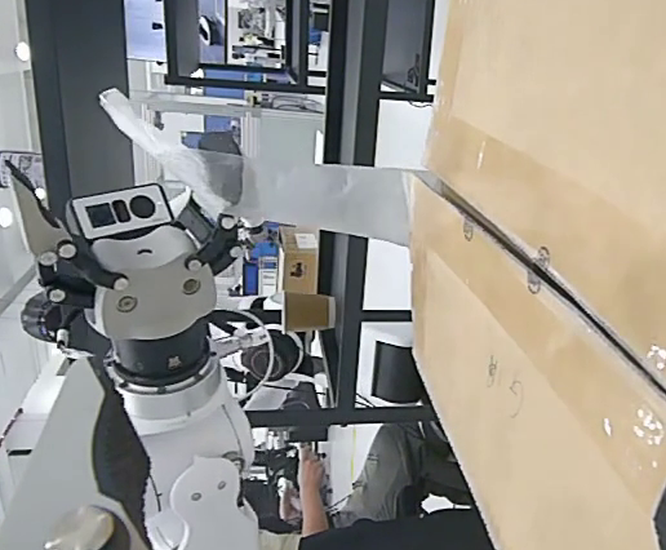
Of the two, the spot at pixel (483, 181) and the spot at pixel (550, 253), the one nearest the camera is the spot at pixel (550, 253).
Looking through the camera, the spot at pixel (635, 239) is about fourteen centimetres away.
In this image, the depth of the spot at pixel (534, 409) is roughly twenty centimetres.
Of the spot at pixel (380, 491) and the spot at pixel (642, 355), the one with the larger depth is the spot at pixel (380, 491).
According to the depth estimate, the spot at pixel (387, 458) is one hundred thirty-three centimetres from the camera.
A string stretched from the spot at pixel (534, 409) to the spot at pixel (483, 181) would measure nine centimetres.
